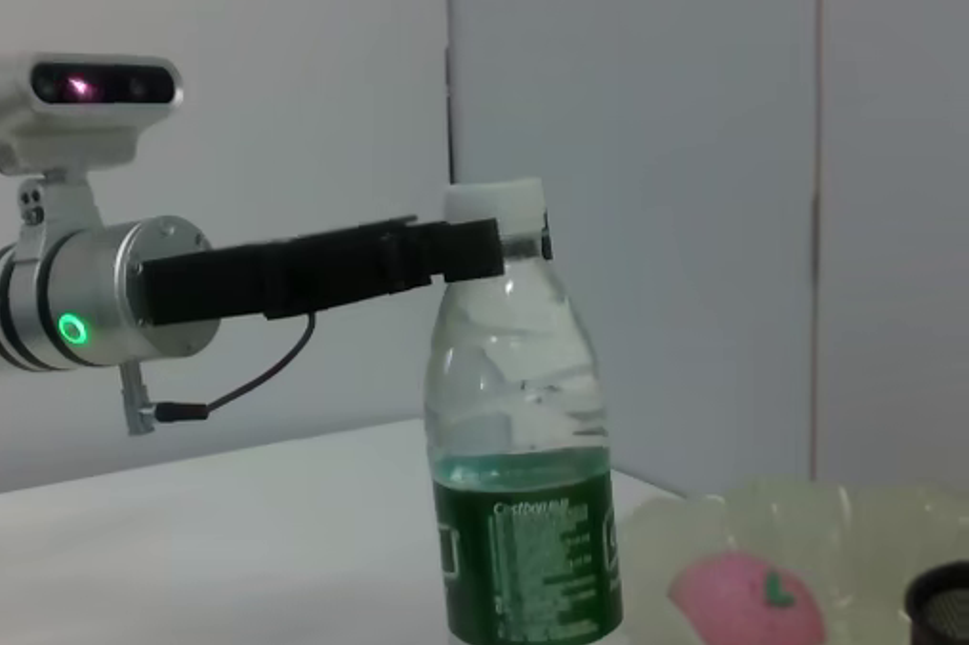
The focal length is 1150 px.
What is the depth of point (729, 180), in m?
0.701
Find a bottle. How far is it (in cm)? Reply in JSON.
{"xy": [517, 436], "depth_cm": 39.4}
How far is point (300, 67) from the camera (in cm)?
93.6
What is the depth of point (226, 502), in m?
0.809
